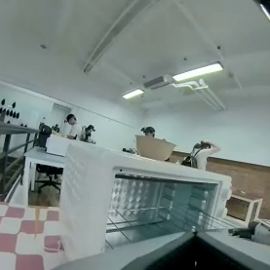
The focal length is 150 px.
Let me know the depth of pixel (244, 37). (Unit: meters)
Approx. 1.892 meters
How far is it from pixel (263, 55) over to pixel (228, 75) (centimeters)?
Approx. 78.4 centimeters
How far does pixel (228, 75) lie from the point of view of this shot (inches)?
Approx. 94.5 inches
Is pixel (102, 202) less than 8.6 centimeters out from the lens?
No
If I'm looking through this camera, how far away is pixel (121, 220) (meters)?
Approx. 0.478 meters
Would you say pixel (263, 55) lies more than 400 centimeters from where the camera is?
No
